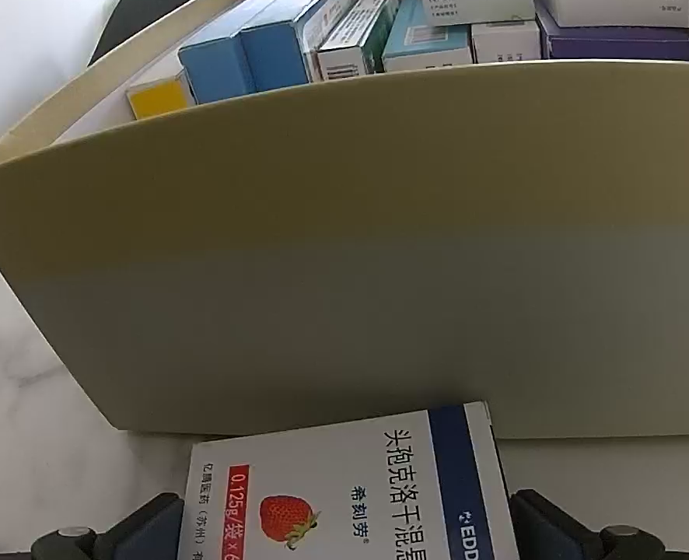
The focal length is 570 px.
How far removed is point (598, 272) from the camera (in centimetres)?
12.2

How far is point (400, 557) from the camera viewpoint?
107 millimetres

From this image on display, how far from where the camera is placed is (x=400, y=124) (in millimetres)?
109

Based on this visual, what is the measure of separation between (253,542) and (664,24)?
249 millimetres

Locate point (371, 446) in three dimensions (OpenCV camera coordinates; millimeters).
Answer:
(6, 38, 129)

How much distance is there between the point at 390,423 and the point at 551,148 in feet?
0.24

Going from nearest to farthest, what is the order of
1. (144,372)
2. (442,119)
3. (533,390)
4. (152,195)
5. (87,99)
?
1. (442,119)
2. (152,195)
3. (533,390)
4. (144,372)
5. (87,99)

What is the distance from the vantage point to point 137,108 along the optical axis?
223 mm

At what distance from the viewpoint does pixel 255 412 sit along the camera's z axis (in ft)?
0.58

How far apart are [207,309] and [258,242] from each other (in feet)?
0.09

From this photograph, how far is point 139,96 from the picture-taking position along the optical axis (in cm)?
22.0

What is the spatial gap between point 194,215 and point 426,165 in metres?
0.05

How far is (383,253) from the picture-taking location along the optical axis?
129 millimetres

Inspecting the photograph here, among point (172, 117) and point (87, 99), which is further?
point (87, 99)

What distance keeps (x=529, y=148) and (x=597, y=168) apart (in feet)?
0.05

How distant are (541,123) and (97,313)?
0.13 metres

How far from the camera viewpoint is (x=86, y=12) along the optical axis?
3.584 feet

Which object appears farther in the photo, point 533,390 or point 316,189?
point 533,390

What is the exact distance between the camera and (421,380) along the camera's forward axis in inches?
6.09

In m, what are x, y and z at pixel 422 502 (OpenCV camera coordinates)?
(0.017, 0.046, 0.116)

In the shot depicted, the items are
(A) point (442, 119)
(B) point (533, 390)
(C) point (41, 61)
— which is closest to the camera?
(A) point (442, 119)

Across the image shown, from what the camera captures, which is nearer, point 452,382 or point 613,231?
point 613,231

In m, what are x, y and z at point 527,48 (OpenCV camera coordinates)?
(0.078, -0.103, 0.232)
